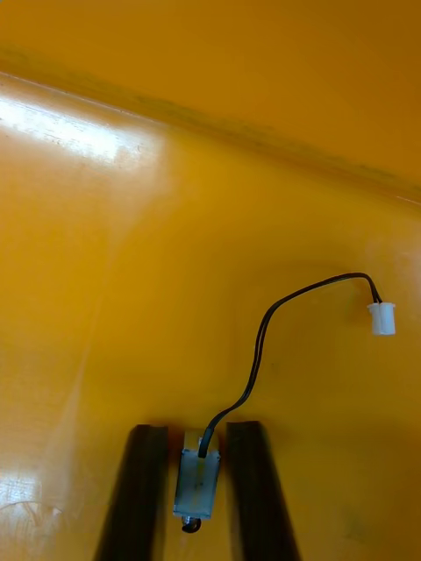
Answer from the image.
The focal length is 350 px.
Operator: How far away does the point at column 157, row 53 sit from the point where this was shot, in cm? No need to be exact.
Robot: 8 cm
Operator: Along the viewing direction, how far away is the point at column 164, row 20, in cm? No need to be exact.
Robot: 8 cm
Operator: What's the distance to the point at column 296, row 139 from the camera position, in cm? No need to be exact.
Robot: 9 cm
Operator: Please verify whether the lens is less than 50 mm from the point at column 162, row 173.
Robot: no
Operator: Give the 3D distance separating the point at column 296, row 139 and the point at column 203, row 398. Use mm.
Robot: 75 mm
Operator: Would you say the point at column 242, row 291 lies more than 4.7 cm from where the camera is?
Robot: yes
